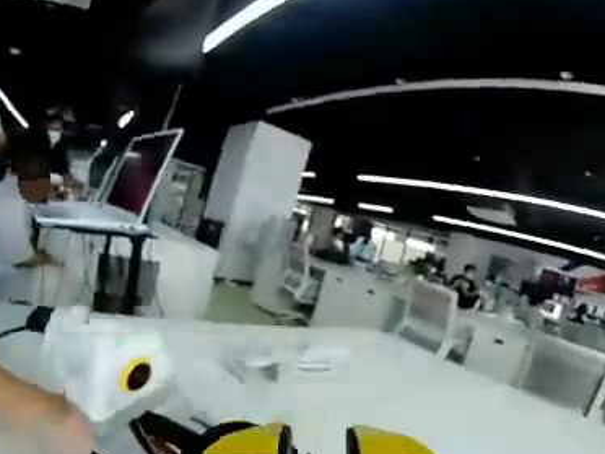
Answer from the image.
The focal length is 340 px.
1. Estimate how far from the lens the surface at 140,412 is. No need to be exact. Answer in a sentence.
Its depth is about 8 inches.
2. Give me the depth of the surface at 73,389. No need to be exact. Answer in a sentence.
I'd say 7 inches.
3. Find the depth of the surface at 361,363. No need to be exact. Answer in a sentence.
The camera is 29 inches from the surface at 361,363.
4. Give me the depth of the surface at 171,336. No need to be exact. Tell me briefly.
Close to 25 inches.
